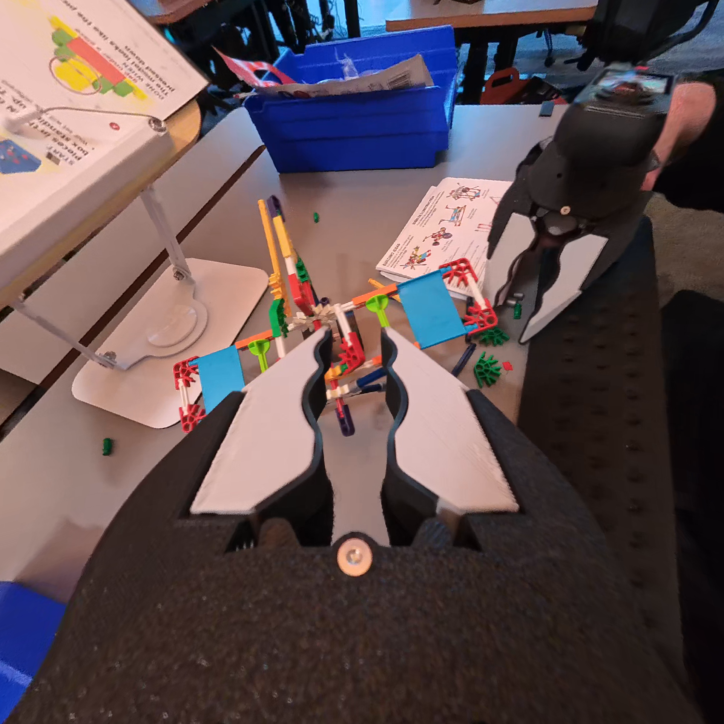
Along the camera's viewing axis, pixel x=554, y=119 is 49 cm out.
The nearer to the camera, of pixel x=54, y=342 and pixel x=255, y=370, is pixel x=255, y=370.
From the camera's viewpoint, the farther of pixel x=568, y=99 and pixel x=558, y=496 is pixel x=568, y=99.
The camera is separated from pixel x=39, y=158 by 22 cm.
A string stretched from pixel x=54, y=342 to pixel x=568, y=99 would measure 257 cm.
In camera coordinates, pixel x=677, y=628 has a depth of 17 cm.
In the real scene, pixel x=255, y=370 and pixel x=39, y=158 are separated by 22 cm, point to point.
The Euclidean distance from pixel x=677, y=628 to pixel x=558, y=496 measures 22 cm.
